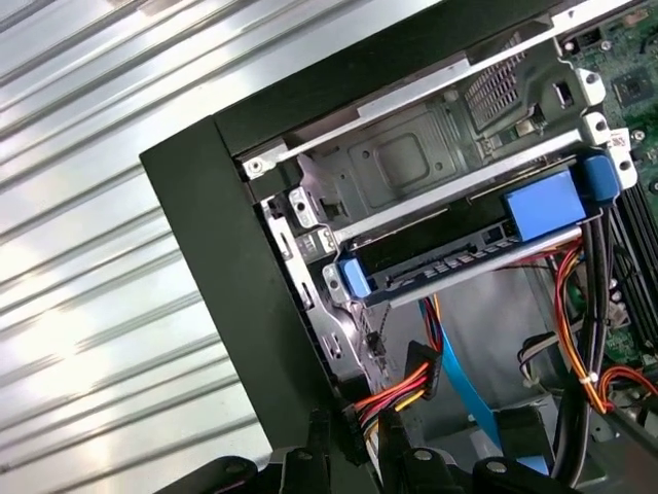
(1) quick q: the surface at [451, 165] under 0.6 m from the cam?
[A] No
[B] Yes
Solution: [B] Yes
(2) how far away is the surface at [139, 239] from the blue strip at [464, 384]
[A] 0.29 m
[B] 1.01 m
[C] 0.54 m
Solution: [A] 0.29 m
(3) In the actual world, the surface at [619, 281] is how far from the surface at [451, 165]?
[A] 0.32 m
[B] 0.15 m
[C] 0.22 m
Solution: [B] 0.15 m
(4) So is the blue strip at [464, 384] further from the camera than 0.3 m, would you say?
[A] Yes
[B] No
Solution: [B] No
(5) What's the range from the camera to the surface at [139, 239]?
[A] 0.35 m
[B] 0.74 m
[C] 0.17 m
[D] 0.08 m
Solution: [A] 0.35 m
(6) Determine the distance from the surface at [536, 89] to the surface at [174, 357].
[A] 0.60 m
[B] 0.34 m
[C] 1.06 m
Solution: [B] 0.34 m
